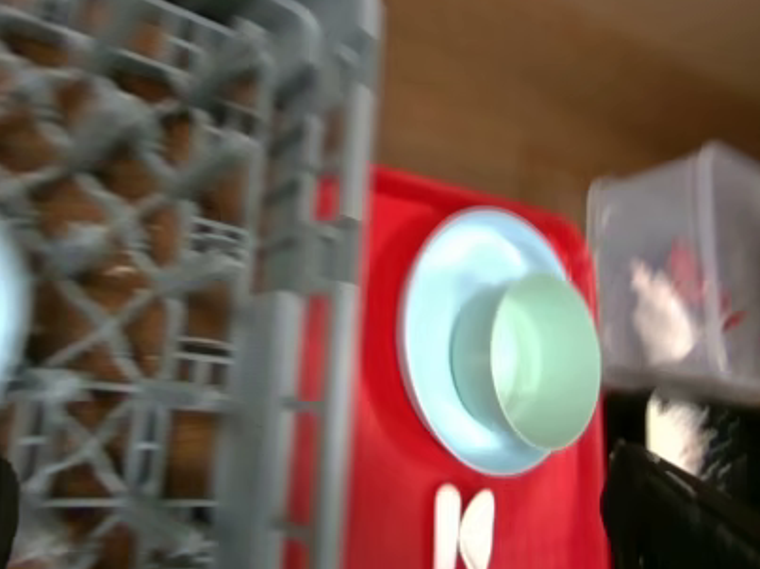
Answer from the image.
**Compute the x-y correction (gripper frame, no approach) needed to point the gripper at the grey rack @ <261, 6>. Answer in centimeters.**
left: 2.6 centimeters and up: 5.0 centimeters

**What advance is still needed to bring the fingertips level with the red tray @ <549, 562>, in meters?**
0.235 meters

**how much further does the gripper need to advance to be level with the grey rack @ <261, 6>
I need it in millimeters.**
280 millimeters

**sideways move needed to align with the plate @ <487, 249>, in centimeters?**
right: 12.9 centimeters

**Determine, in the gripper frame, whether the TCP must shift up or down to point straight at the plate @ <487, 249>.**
down

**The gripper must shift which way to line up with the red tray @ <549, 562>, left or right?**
right

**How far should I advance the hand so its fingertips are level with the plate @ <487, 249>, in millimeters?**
335 millimeters

